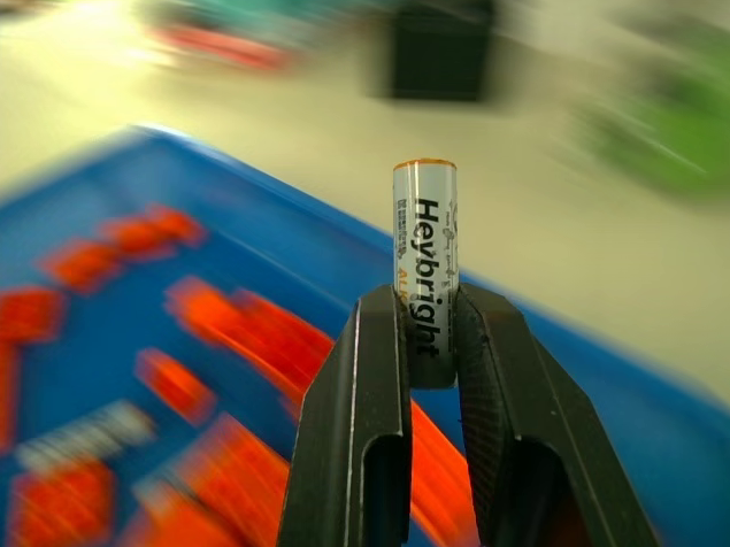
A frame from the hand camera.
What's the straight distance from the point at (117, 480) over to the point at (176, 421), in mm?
~29 millimeters

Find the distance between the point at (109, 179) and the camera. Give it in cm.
26.7 centimeters from the camera.

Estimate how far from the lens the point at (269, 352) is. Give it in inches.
Approximately 8.1 inches.

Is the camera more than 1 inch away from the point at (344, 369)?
yes

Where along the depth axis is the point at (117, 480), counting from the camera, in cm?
Close to 17.2 centimeters.

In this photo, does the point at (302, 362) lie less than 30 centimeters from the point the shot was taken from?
yes

